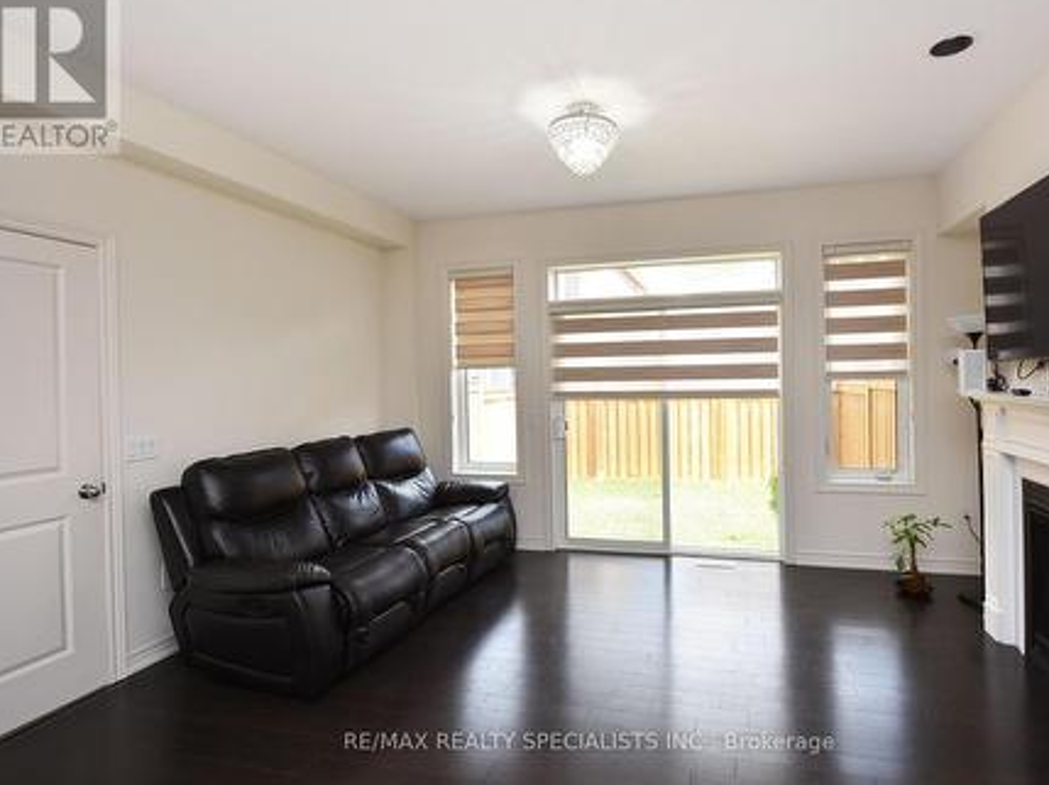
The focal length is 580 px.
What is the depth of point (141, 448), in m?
2.998
